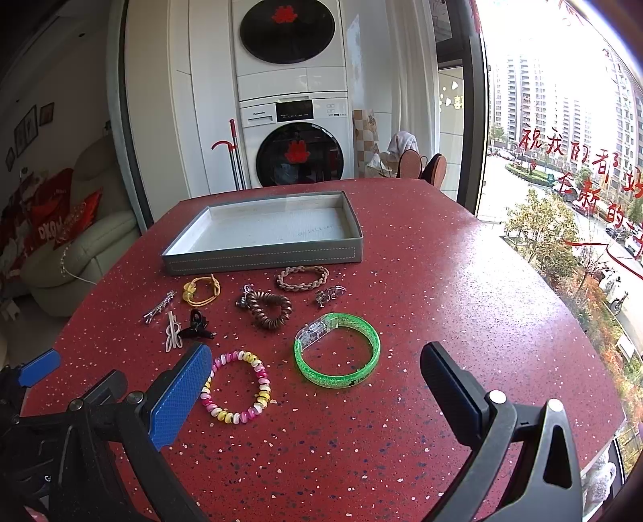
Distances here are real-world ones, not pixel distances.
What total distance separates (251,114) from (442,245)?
4.031 ft

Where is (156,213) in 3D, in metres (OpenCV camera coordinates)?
(-0.835, -0.319, 1.082)

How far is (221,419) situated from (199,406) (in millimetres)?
27

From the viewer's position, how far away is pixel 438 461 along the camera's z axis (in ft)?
0.395

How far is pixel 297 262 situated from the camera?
0.324 meters

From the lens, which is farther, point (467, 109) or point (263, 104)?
point (263, 104)

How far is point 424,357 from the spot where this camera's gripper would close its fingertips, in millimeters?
57

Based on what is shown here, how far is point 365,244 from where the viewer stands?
0.364 m

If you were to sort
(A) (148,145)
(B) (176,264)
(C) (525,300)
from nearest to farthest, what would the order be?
(C) (525,300)
(B) (176,264)
(A) (148,145)

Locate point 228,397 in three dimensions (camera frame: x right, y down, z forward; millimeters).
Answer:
(-72, 103, 179)

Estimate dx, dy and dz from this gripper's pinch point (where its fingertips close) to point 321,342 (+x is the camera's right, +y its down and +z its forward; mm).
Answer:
(5, 27, 95)

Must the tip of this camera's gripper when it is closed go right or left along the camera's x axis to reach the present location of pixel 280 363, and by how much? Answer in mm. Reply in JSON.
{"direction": "left", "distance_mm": 31}

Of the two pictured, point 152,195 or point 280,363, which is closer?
point 280,363

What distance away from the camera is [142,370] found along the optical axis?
0.197 meters

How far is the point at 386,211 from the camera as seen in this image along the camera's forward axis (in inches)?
18.34

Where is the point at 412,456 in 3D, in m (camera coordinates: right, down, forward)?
(0.069, 0.128, 0.129)

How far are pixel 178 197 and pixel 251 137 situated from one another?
1.671 feet

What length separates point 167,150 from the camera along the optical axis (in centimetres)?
90.8

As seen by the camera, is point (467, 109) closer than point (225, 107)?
Yes

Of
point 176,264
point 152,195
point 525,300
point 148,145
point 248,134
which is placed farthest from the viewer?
point 248,134

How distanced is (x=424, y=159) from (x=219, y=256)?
1.184 m

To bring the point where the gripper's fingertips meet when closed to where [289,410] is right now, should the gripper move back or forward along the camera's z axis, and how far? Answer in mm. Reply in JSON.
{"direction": "forward", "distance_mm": 40}

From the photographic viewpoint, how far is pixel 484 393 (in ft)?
0.208

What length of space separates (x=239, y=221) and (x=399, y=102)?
1.158m

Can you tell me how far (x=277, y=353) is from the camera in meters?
0.217

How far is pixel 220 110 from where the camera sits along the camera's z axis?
3.543ft

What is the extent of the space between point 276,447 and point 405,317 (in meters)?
0.173
